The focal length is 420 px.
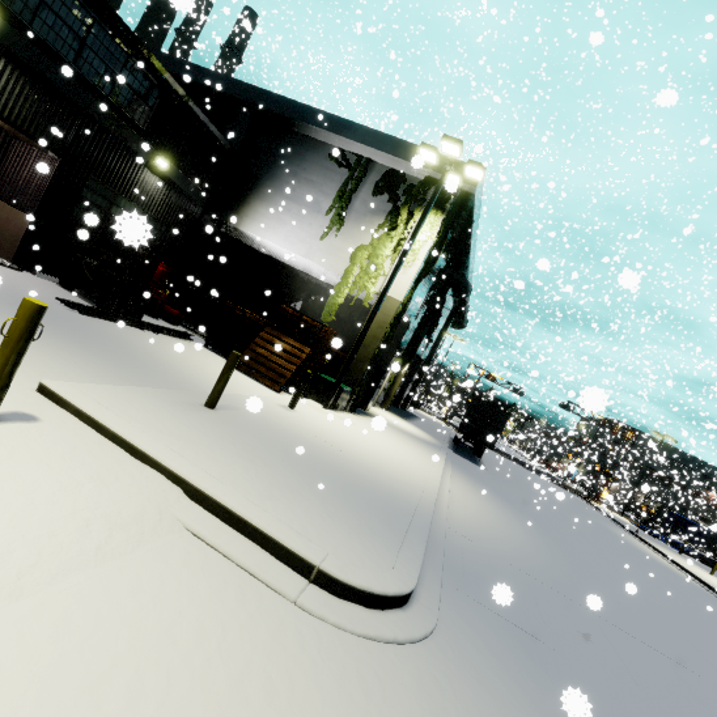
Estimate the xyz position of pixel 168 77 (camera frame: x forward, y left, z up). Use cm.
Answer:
(1433, 631, 929)

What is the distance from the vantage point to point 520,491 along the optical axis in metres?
22.7

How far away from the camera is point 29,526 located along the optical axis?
314cm

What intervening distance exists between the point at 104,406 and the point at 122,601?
3210 millimetres

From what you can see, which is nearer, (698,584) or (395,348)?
(395,348)

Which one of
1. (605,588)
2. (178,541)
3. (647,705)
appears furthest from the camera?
(605,588)

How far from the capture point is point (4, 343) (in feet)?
13.5

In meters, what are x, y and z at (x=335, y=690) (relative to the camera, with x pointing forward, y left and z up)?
(3.17, 0.18, -2.59)

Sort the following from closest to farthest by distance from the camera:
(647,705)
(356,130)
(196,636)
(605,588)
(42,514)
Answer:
1. (196,636)
2. (42,514)
3. (647,705)
4. (605,588)
5. (356,130)

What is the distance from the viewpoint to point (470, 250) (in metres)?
22.3

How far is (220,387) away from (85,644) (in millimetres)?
5535

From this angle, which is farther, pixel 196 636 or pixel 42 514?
pixel 42 514

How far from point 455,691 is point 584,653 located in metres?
3.64

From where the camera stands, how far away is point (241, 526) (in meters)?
4.57

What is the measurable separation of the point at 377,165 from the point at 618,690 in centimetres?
1808

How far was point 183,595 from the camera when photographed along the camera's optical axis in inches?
133

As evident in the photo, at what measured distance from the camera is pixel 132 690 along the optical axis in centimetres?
244

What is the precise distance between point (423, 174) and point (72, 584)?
1744cm

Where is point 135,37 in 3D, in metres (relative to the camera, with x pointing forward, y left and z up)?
(12.87, 6.61, 9.51)

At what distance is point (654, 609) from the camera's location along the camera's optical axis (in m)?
11.3

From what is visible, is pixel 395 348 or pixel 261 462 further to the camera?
pixel 395 348

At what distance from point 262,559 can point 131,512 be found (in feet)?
4.46

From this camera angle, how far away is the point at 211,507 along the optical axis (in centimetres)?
467
